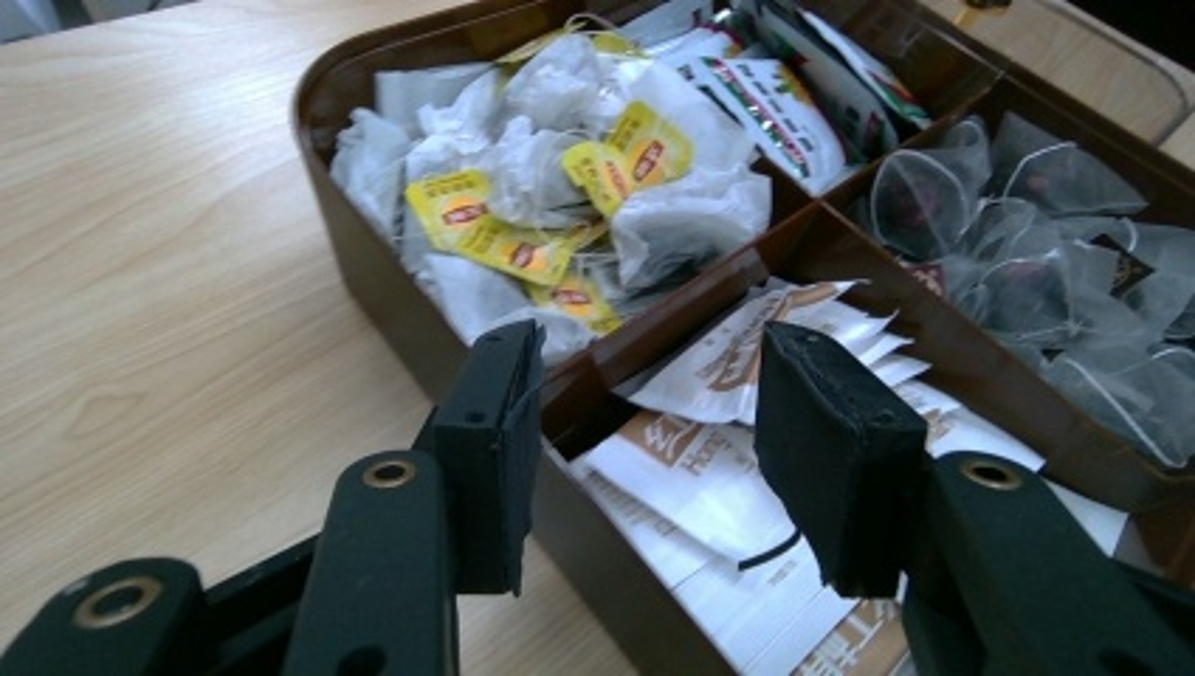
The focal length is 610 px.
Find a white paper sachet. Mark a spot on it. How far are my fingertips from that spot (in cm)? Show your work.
Where the fingertips would meet: pixel (649, 378), depth ≈ 11.4 cm
White paper sachet: pixel (675, 460), depth ≈ 16.7 cm
Forward = object depth - fingertip depth = 16.7 - 11.4 = 5.3 cm
Right of the fingertips ≈ 1.1 cm
Down from the fingertips ≈ 2.6 cm
Distance = √(forward² + right² + down²) = √(5.3² + 1.1² + 2.6²) = 6.0 cm
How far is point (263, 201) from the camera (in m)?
0.228
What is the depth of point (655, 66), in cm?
21.1
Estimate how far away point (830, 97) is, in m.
0.250
